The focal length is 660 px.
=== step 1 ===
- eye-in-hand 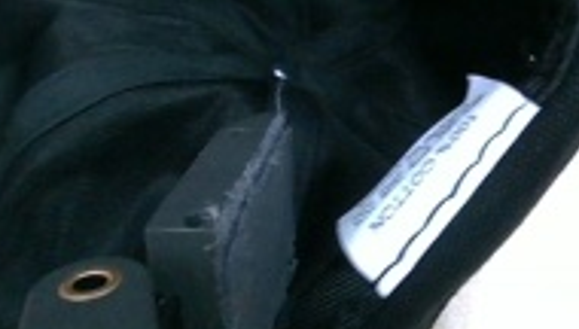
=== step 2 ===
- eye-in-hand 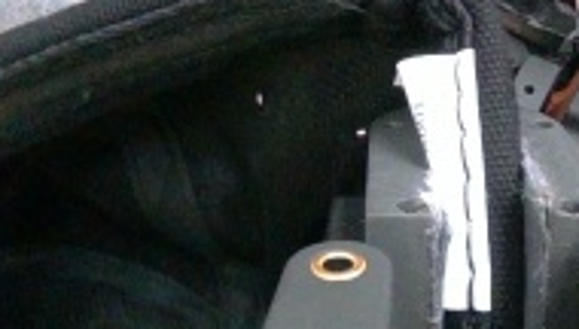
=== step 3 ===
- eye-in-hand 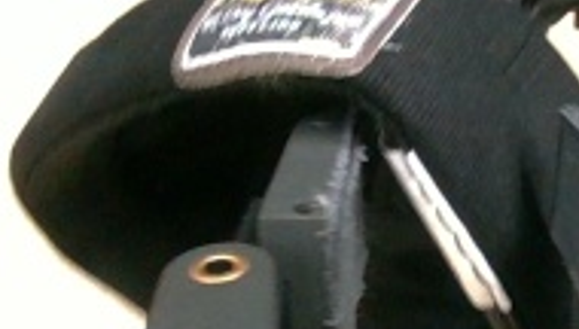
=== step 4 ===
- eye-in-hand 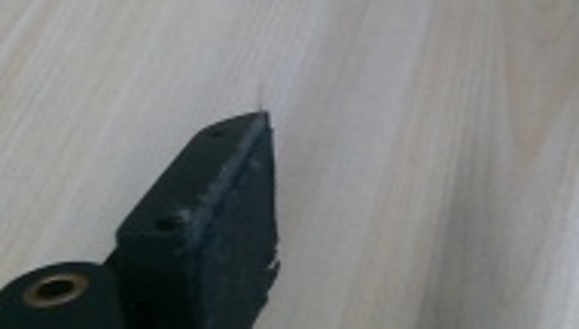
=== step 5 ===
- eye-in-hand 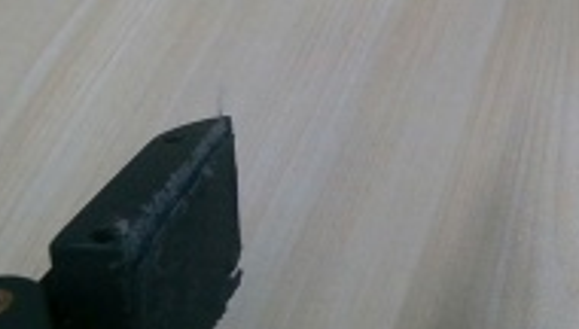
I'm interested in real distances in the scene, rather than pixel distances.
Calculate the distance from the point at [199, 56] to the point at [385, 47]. The distance from the point at [199, 56] to the point at [385, 47] is 54 millimetres.
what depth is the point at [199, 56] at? Relative to the camera, the point at [199, 56] sits at a depth of 198 millimetres.
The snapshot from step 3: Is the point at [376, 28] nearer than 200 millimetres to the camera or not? yep
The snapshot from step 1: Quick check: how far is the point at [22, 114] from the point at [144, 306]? The Euclidean distance from the point at [22, 114] to the point at [144, 306] measures 122 millimetres.
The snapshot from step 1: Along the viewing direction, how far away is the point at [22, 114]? The camera is separated from the point at [22, 114] by 175 millimetres.
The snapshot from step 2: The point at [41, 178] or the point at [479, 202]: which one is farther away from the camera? Comparing the point at [41, 178] with the point at [479, 202], the object at greater depth is the point at [41, 178].
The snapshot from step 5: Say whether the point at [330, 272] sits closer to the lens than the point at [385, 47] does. yep
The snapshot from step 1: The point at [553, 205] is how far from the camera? From the lens, the point at [553, 205] is about 176 millimetres away.
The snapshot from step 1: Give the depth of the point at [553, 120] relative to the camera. From where the picture was taken, the point at [553, 120] is about 106 millimetres away.
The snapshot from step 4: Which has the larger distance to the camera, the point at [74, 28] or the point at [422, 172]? When the point at [74, 28] and the point at [422, 172] are compared by camera distance, the farther is the point at [74, 28].
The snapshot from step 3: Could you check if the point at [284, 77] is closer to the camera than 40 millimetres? nope
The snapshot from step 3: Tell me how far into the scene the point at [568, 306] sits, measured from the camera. The picture puts the point at [568, 306] at a depth of 114 millimetres.
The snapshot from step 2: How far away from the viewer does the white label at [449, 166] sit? The white label at [449, 166] is at a depth of 86 millimetres.
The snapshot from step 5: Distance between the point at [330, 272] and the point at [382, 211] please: As the crow flies, the point at [330, 272] to the point at [382, 211] is 20 millimetres.
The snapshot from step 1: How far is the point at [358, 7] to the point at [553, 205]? The Euclidean distance from the point at [358, 7] to the point at [553, 205] measures 78 millimetres.
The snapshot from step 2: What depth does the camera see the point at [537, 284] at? From the lens, the point at [537, 284] is about 79 millimetres away.
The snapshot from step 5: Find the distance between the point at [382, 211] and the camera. The distance between the lens and the point at [382, 211] is 169 millimetres.
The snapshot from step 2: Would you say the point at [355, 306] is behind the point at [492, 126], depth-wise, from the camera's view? nope
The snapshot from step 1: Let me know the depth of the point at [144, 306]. Along the camera's viewing axis, the point at [144, 306] is 67 millimetres out.
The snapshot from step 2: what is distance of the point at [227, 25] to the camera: The estimated depth of the point at [227, 25] from the camera is 96 millimetres.
